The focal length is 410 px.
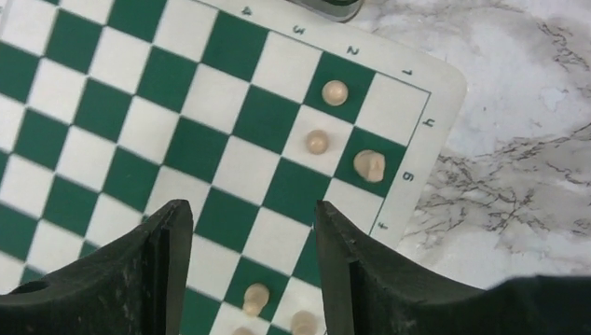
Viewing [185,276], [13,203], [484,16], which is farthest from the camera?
[13,203]

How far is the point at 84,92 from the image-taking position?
27.3cm

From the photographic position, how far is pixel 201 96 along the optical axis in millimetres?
270

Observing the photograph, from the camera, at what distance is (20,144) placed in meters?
0.28

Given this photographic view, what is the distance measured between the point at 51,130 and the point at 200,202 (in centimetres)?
12.1

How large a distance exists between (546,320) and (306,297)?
259mm

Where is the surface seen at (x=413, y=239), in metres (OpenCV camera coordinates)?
(0.078, 0.047, 0.276)

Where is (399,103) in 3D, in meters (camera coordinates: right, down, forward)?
(0.067, -0.042, 0.266)

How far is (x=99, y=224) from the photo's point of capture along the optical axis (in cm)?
28.2

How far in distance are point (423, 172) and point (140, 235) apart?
207 millimetres

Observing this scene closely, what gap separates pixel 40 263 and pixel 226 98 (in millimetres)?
186

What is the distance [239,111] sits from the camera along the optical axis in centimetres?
27.0

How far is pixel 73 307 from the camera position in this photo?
58mm

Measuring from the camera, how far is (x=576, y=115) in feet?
0.87

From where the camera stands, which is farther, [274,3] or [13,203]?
[13,203]

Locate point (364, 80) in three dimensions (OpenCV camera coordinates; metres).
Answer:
(0.044, -0.056, 0.265)

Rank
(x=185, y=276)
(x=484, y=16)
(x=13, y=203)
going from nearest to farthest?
1. (x=185, y=276)
2. (x=484, y=16)
3. (x=13, y=203)

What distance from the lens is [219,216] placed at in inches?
10.94

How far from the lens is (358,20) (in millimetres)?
263

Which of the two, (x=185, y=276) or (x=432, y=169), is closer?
(x=185, y=276)

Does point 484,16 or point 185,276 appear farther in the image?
point 484,16

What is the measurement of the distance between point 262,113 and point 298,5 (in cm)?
7.4

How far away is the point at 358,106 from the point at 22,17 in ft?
0.80
